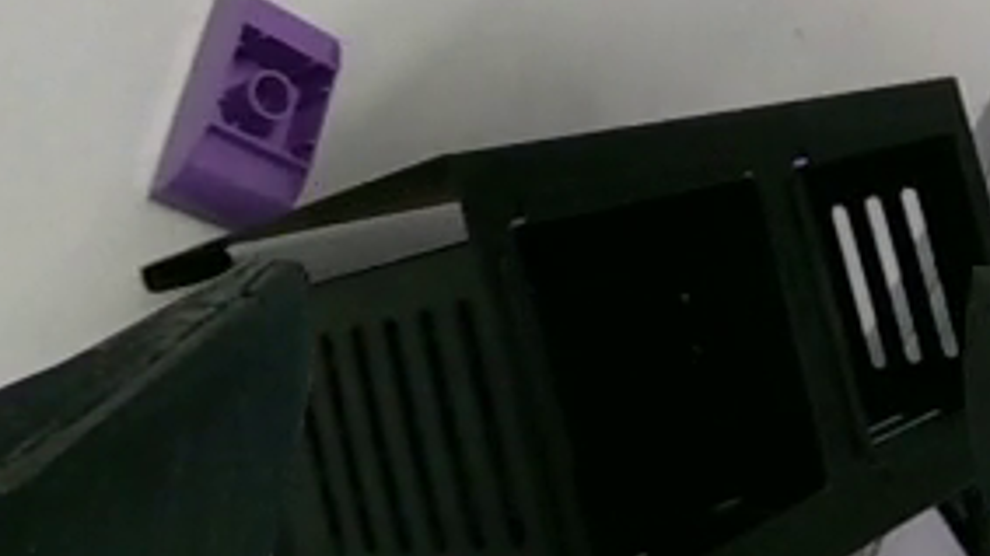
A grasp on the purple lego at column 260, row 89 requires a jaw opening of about 1.4 inches.
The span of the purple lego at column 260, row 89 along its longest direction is 2.3 inches.
